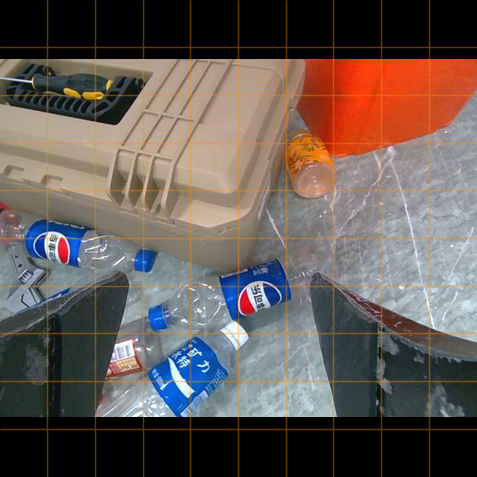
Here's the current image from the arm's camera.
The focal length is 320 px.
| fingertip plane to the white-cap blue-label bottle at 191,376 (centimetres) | 2 |
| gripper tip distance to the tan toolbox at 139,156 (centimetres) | 17 |
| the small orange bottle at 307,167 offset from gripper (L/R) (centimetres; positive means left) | -11 |
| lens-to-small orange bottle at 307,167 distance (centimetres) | 44 |
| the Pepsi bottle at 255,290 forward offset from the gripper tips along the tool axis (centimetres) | 11 |
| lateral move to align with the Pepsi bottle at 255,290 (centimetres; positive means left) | -3 |
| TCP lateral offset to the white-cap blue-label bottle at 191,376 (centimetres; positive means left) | +3 |
